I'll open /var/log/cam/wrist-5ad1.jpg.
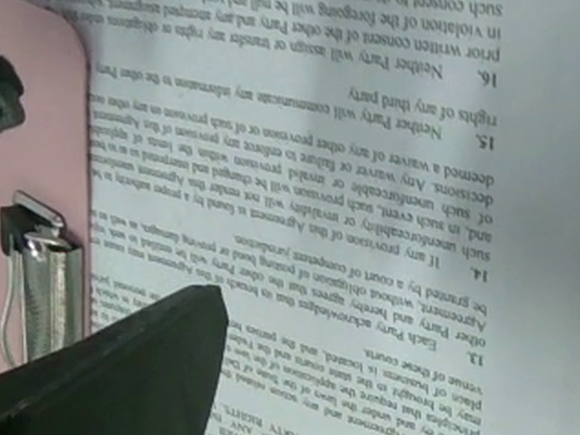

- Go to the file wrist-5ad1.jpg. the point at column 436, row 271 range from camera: 172 mm.
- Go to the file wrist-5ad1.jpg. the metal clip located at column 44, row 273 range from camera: 252 mm.
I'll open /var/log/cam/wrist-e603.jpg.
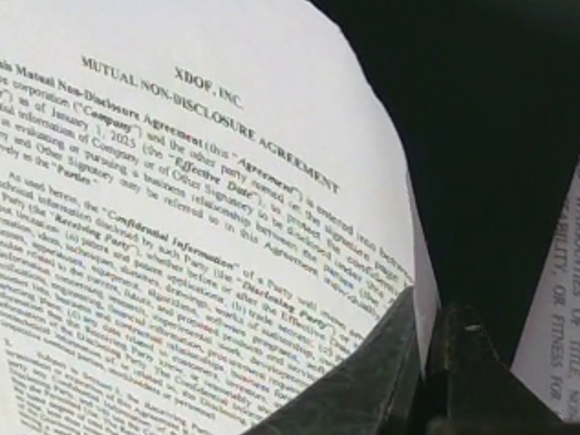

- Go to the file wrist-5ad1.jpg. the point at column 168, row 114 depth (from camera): 207 mm.
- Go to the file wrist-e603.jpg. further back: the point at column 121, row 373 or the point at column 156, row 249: The point at column 121, row 373.
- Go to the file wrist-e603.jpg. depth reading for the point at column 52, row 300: 258 mm.
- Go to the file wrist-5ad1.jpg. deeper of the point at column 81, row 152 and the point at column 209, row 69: The point at column 81, row 152.
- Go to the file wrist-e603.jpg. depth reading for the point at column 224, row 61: 178 mm.
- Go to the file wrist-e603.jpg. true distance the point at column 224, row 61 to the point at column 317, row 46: 25 mm.
